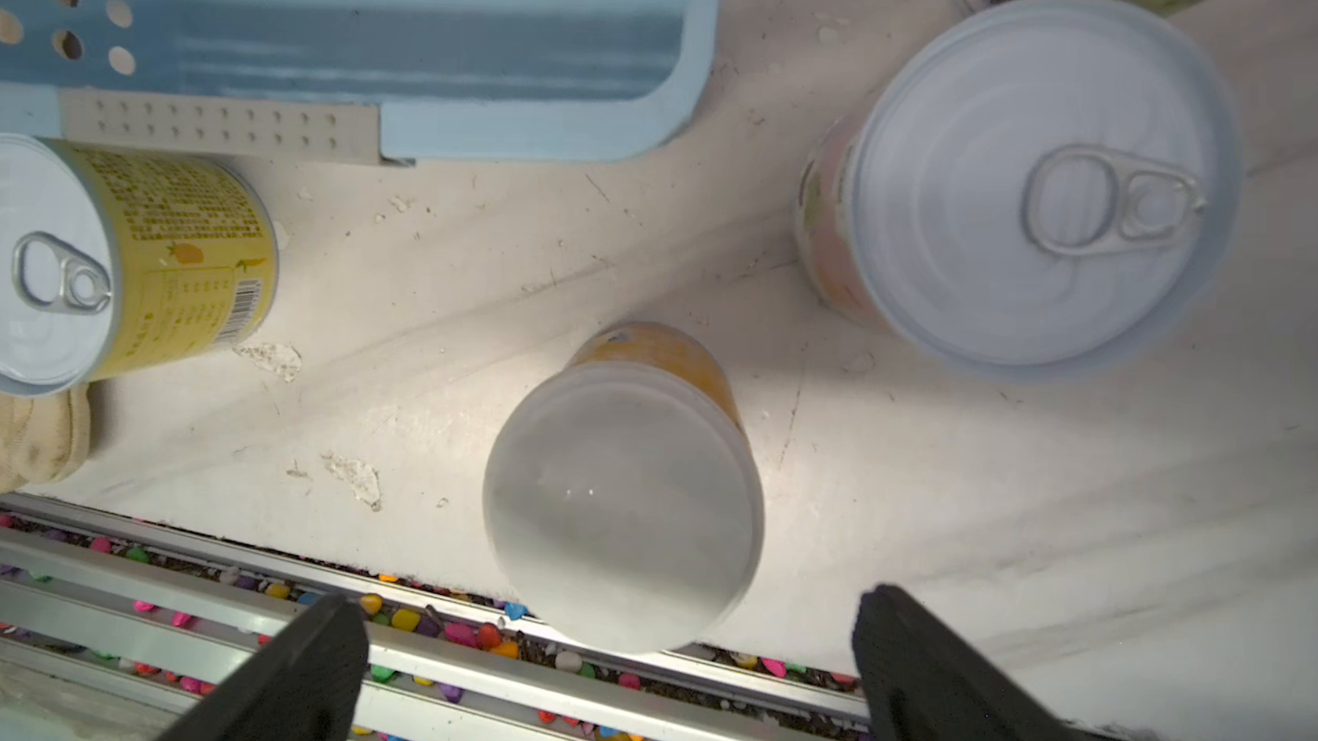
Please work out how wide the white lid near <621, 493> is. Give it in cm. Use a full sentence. The white lid near <621, 493> is approximately 6.5 centimeters in width.
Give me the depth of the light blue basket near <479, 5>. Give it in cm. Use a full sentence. The light blue basket near <479, 5> sits 18.4 centimeters from the camera.
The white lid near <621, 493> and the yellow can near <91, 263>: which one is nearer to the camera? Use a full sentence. From the camera's viewpoint, the closer of the white lid near <621, 493> and the yellow can near <91, 263> is the white lid.
